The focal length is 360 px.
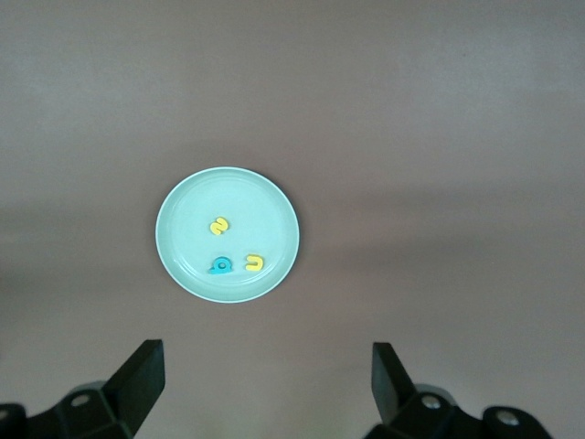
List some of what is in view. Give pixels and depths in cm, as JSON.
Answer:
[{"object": "green plate", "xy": [184, 248], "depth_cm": 51.4}]

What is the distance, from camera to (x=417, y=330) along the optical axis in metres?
0.58

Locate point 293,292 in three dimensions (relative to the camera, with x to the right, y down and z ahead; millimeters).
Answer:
(-1, 110, 549)

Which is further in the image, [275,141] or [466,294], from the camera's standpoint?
[466,294]

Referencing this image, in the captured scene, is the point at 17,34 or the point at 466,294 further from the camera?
the point at 466,294

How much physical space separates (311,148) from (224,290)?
0.798 feet

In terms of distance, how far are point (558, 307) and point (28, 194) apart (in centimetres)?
83.6

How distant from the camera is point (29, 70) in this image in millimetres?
447

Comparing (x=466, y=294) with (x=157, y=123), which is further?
(x=466, y=294)

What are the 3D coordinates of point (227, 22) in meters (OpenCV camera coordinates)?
(-0.086, -0.254, 0.449)

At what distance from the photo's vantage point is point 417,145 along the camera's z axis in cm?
50.6

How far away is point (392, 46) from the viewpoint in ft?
1.54

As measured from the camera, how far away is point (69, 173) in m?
0.48

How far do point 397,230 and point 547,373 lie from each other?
39.5cm

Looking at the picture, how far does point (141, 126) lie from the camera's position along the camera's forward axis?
1.552 feet

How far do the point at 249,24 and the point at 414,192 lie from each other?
0.32 metres

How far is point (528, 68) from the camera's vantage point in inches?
19.27

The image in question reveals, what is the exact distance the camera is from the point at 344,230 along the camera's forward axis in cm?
53.0
